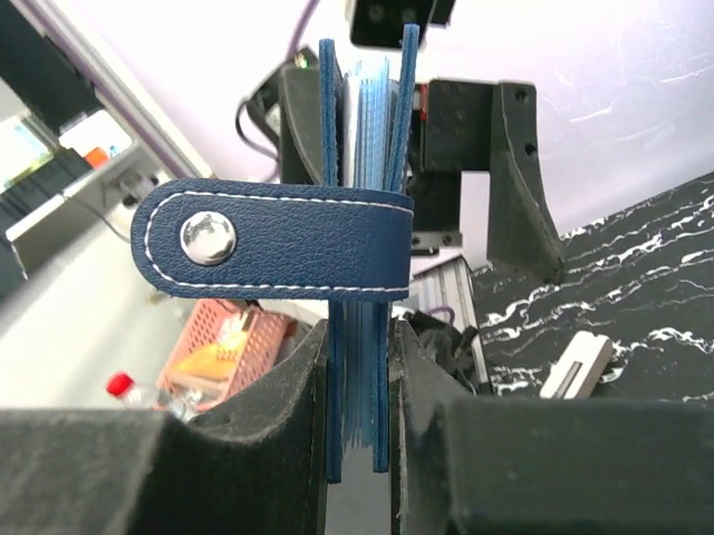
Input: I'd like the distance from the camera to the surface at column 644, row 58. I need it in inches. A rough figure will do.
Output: Approximately 25 in
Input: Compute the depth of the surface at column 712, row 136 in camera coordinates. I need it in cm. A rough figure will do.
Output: Approximately 68 cm
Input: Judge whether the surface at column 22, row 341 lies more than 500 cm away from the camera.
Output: Nope
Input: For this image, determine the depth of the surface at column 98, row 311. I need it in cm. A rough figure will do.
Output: Approximately 240 cm
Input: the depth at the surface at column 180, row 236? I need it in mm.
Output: Approximately 92 mm
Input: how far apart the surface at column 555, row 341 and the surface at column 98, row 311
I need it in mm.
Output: Approximately 2340 mm
